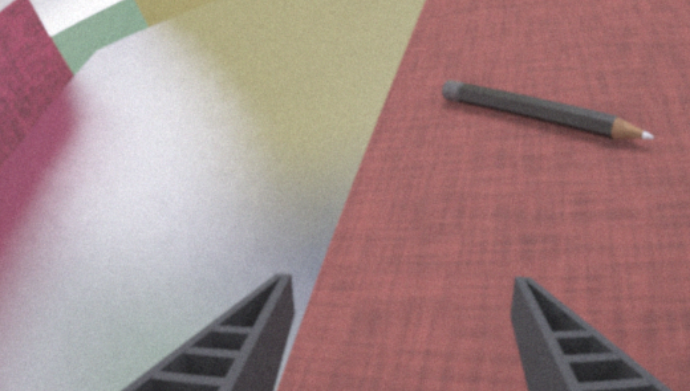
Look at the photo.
| the pencil at (x=542, y=110) distance from lens | 21.0 cm |
| depth offset the spot at pixel (x=266, y=47) relative to the spot at pixel (x=25, y=387) | 18.1 cm |
| Distance (the pencil at (x=542, y=110), the spot at pixel (x=467, y=240)) | 7.1 cm |
| viewer distance to the spot at pixel (x=504, y=268) | 16.8 cm |
| the spot at pixel (x=128, y=302) distance to camera | 22.2 cm |
| d(the spot at pixel (x=25, y=387), the spot at pixel (x=504, y=268)) | 21.7 cm |
| camera depth of the spot at pixel (x=443, y=104) | 25.0 cm |
| distance from camera to the spot at pixel (x=332, y=183) | 23.4 cm |
